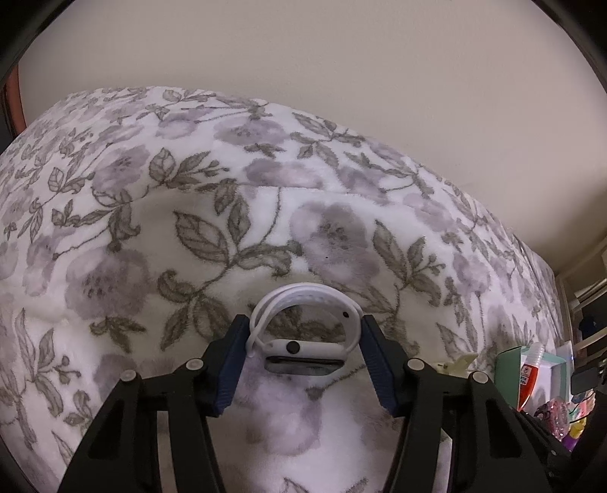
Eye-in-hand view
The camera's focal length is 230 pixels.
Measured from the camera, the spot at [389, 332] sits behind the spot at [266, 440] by 5 cm.
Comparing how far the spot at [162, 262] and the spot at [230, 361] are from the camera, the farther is the spot at [162, 262].
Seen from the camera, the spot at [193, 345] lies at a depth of 11 cm.
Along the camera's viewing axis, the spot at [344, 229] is 17 cm out.
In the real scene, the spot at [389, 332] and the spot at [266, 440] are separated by 10 cm, point to point.
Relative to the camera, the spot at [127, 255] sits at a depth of 12 cm.
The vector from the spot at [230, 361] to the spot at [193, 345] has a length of 4 cm.
